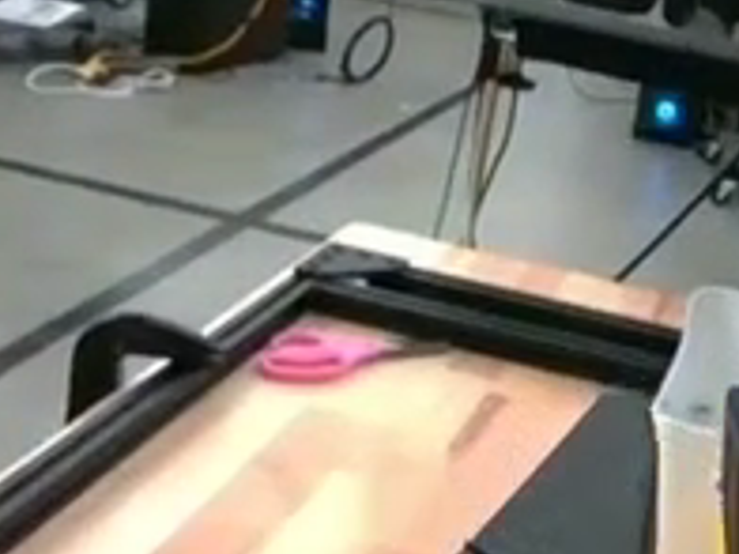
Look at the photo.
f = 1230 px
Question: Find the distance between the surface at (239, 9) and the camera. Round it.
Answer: About 4.5 meters

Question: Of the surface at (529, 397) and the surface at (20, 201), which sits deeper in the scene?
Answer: The surface at (20, 201)

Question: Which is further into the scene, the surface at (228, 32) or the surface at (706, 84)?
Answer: The surface at (228, 32)

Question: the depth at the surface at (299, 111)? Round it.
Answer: About 4.3 meters

